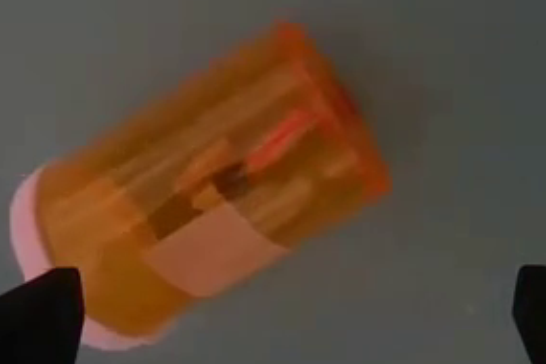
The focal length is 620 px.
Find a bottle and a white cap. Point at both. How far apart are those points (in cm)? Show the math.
Bottle: pixel (242, 165), depth ≈ 10.2 cm
White cap: pixel (23, 244), depth ≈ 11.0 cm
Gap in the image plane ≈ 4.1 cm
Depth gap = 11.0 - 10.2 = 0.8 cm
Distance = √(gap in the image plane² + depth gap²) = √(4.1² + 0.8²) = 4.2 cm
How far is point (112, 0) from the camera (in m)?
0.133
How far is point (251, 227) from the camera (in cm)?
10.5
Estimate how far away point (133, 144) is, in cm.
10.7
